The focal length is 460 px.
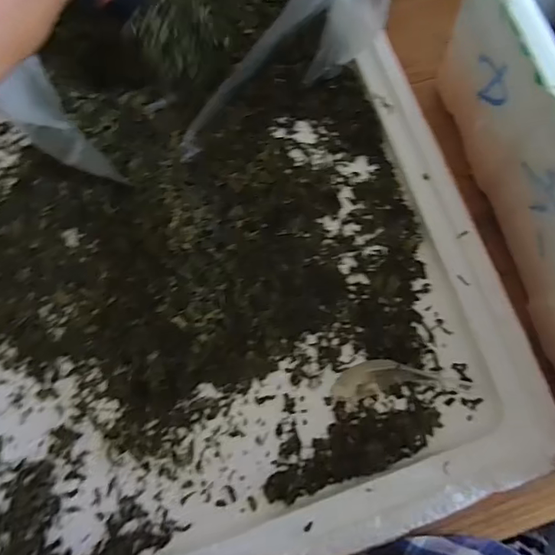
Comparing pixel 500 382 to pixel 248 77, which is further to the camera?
pixel 248 77

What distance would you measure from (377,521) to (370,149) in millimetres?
279

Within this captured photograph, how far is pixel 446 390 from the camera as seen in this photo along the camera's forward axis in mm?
359

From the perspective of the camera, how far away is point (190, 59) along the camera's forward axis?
1.263 feet

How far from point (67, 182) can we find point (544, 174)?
38.8cm

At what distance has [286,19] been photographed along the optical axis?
38.2 cm

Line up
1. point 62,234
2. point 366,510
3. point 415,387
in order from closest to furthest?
point 366,510 → point 415,387 → point 62,234

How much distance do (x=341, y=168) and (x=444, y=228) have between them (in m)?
0.107

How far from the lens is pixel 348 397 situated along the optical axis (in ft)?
1.214

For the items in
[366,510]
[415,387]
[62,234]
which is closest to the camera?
[366,510]

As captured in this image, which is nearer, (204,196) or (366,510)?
(366,510)

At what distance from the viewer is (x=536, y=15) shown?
0.254m

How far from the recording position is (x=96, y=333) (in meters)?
0.402

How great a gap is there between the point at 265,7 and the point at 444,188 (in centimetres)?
22.7

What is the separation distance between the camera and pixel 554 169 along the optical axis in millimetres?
277

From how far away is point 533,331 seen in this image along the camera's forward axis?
0.375 m

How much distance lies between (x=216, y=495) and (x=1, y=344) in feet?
0.668

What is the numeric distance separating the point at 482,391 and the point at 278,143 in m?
0.265

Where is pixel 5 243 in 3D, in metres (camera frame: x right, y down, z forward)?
(-0.226, -0.035, 0.423)

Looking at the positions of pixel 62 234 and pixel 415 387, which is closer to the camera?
pixel 415 387

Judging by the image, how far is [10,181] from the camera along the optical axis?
1.427 feet

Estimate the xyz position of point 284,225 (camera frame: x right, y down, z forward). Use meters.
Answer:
(0.008, -0.047, 0.394)

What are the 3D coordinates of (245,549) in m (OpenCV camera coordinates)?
(-0.016, 0.168, 0.342)
